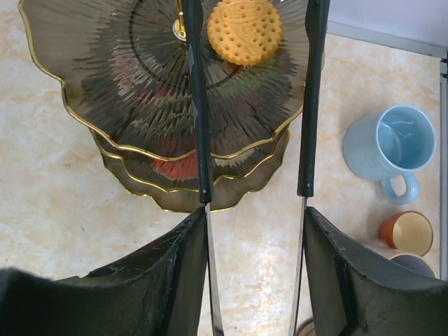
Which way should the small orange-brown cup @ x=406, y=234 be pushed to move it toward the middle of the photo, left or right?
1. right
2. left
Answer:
2
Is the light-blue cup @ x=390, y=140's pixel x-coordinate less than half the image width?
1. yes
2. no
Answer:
2
